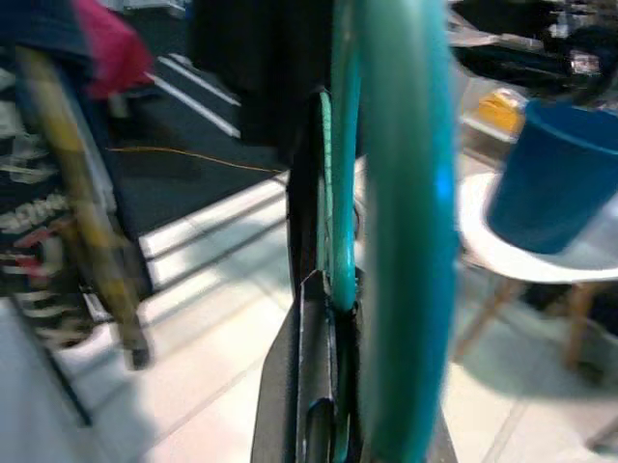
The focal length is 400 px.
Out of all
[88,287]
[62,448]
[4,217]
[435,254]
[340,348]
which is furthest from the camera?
[62,448]

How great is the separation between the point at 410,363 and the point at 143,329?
0.581m

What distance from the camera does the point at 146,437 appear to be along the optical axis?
0.839 metres

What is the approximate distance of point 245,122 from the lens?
2.966 feet

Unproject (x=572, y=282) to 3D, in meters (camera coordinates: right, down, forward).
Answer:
(0.590, 0.120, 0.880)

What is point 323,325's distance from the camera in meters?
0.076

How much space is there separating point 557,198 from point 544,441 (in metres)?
0.585

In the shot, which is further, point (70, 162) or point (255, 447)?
point (70, 162)

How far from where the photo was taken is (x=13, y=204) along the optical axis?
40.5 cm

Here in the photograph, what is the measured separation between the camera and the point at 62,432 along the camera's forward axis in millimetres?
822

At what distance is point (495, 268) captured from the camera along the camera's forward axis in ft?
2.976

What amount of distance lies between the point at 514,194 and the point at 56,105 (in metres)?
0.899

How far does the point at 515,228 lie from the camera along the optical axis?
93.1 centimetres

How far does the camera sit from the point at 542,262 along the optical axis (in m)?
0.907

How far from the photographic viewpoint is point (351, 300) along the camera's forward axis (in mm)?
81

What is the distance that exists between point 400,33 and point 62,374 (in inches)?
33.57

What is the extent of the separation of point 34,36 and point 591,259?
1097 mm

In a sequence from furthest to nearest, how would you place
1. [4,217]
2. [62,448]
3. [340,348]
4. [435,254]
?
1. [62,448]
2. [4,217]
3. [340,348]
4. [435,254]

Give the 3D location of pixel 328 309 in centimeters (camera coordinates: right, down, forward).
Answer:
(0.3, 1.6, 8.1)

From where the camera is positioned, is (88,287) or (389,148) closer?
(389,148)

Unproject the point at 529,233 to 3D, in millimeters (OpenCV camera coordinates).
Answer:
(513, 10, 917)

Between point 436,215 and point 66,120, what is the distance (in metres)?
0.451
